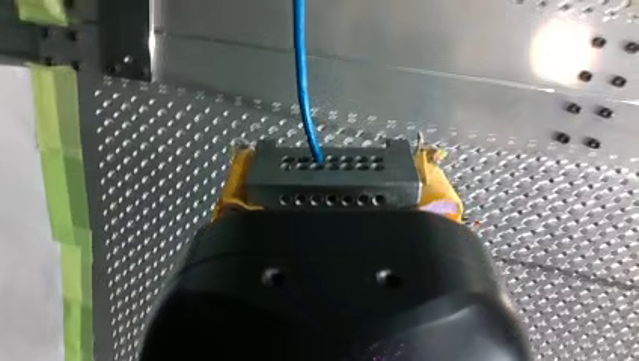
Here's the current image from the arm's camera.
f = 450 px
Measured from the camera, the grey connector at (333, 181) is 111 mm away.
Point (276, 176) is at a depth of 113 mm.
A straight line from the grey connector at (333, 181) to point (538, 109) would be 393 mm long.
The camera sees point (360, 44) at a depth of 432 mm.
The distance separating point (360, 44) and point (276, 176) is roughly 349 mm.
